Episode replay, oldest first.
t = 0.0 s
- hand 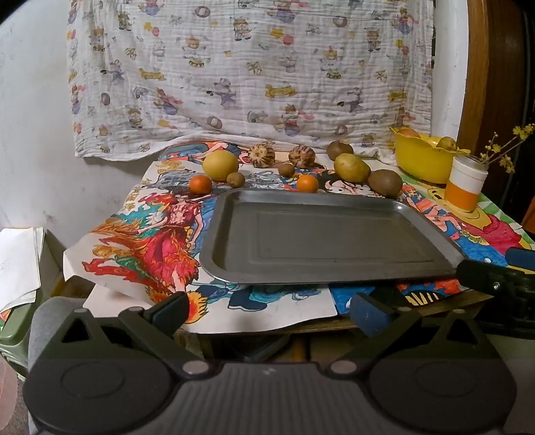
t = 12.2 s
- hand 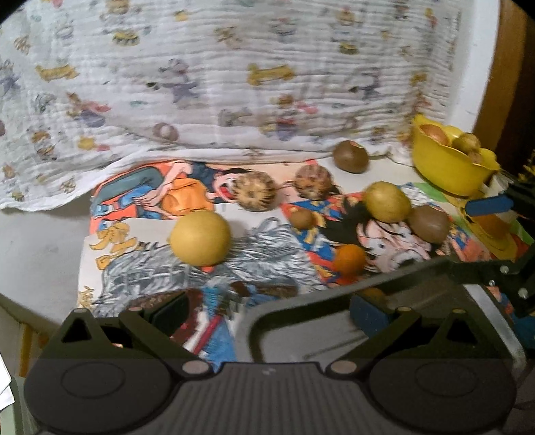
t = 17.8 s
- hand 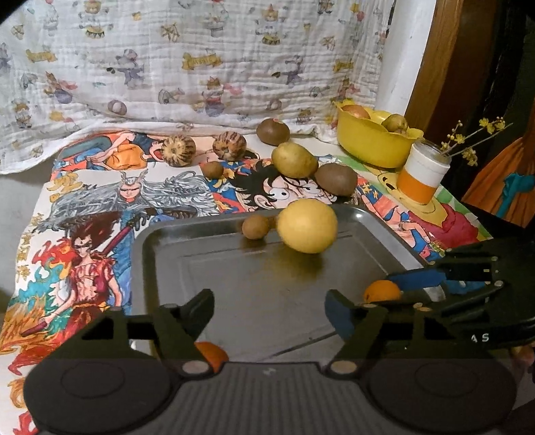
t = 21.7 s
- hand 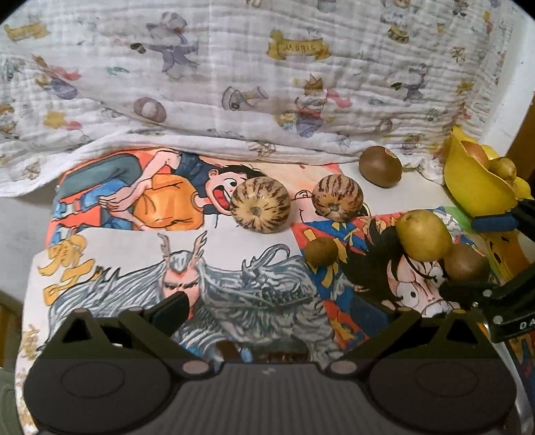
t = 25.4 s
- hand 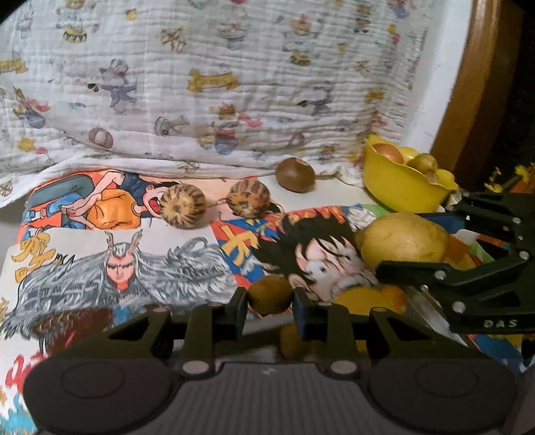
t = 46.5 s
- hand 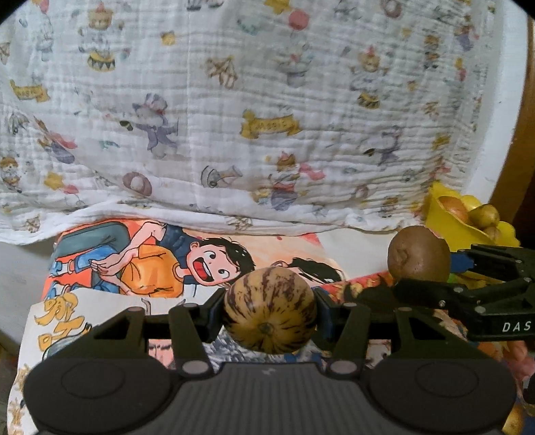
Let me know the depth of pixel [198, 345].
2.7 in.
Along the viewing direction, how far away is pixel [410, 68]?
10.4 in.
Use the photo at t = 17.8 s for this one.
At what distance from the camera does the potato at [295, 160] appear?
14.4 in.
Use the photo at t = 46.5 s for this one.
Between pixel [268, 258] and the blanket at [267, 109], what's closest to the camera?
The blanket at [267, 109].
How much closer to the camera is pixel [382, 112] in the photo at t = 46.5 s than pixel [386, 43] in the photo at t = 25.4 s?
2.0 in.
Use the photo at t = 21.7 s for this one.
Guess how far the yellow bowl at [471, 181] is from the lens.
11.5 in.
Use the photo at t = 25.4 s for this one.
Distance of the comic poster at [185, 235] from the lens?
10.7 in.
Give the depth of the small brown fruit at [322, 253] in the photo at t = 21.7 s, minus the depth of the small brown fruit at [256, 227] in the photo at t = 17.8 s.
-2.0 in.
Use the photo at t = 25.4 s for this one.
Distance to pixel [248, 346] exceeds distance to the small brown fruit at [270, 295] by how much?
1.3 in.
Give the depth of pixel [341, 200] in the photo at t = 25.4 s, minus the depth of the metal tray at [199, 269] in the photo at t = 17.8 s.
8.2 in.
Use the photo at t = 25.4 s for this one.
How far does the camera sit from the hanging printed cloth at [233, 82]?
12.0 in.
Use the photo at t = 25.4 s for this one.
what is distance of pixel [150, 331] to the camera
3.0 in.
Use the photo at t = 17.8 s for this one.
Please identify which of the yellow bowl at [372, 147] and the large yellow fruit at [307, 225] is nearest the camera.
The large yellow fruit.
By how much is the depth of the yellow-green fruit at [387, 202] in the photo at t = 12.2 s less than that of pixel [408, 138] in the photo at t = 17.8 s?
4.5 in.
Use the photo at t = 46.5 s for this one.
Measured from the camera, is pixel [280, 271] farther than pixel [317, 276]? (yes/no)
No.
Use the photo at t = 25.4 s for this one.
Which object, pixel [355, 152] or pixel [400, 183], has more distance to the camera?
Pixel [355, 152].
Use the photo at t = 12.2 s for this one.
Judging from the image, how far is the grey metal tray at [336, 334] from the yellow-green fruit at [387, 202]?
7.2 in.
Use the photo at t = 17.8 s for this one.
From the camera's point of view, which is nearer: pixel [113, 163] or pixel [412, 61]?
Pixel [113, 163].
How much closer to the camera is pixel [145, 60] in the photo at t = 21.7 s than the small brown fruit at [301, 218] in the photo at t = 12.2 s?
4.1 in.
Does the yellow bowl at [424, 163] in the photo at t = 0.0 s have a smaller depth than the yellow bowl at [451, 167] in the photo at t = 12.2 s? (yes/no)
No.
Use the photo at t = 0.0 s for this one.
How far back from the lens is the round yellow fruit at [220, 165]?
16.4 in.
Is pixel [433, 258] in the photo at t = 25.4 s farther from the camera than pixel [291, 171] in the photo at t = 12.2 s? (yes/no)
No.
